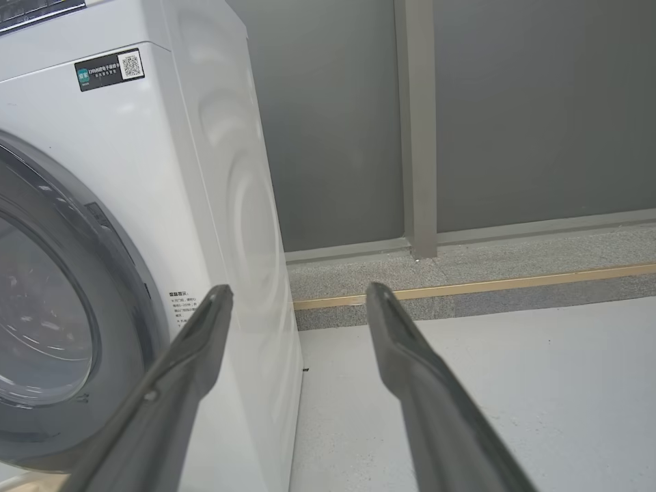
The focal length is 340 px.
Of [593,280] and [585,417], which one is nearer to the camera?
[585,417]

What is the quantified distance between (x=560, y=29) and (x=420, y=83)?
0.49 metres

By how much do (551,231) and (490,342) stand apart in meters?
0.60

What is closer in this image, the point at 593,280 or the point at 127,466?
the point at 127,466

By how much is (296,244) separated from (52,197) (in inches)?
41.90

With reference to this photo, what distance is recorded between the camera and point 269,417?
21.86 inches

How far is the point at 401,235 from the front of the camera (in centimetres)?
137.3

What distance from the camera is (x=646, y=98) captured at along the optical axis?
1.18m

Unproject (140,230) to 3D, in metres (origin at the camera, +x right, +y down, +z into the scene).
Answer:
(-0.209, -0.017, 0.359)

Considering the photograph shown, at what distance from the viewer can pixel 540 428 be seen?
728 millimetres

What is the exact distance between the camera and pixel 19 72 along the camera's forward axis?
11.25 inches

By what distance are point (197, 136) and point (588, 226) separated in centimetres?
147.9

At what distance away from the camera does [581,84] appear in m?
1.16

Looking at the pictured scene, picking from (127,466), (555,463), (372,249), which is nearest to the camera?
(127,466)

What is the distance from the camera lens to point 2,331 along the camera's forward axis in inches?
17.63

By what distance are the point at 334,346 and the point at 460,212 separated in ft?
2.28

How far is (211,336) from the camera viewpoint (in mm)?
92

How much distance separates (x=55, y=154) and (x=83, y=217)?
7.9cm

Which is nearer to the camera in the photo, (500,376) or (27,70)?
(27,70)

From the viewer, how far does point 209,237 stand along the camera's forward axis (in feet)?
1.27

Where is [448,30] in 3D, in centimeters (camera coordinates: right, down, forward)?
(38.4, -69.0, 109.3)

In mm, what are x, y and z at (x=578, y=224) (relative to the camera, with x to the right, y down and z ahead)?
(939, -81, 1326)

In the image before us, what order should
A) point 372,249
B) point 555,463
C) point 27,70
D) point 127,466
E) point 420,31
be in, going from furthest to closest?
point 372,249 > point 420,31 > point 555,463 > point 27,70 > point 127,466
